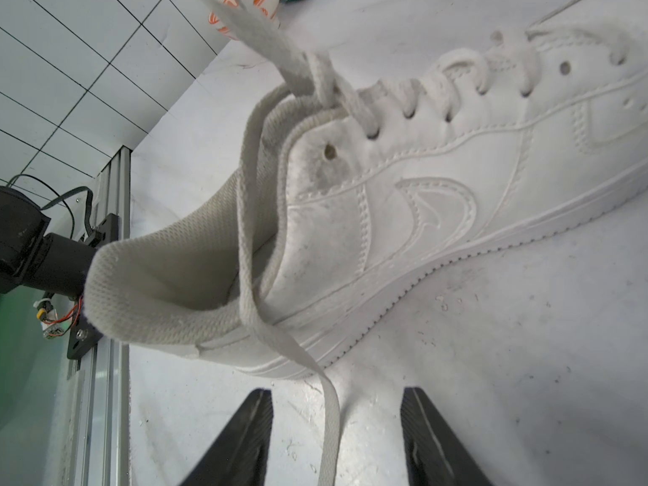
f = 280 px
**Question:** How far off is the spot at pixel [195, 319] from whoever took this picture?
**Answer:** 11.0 cm.

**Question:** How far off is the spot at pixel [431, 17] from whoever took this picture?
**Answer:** 24.2 cm.

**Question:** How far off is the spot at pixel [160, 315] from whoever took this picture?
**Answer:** 11.3 cm.

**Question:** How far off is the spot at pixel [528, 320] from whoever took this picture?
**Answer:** 12.5 cm.

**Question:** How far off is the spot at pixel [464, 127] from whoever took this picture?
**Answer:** 8.9 cm.

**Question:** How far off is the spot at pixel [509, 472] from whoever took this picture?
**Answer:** 11.0 cm.

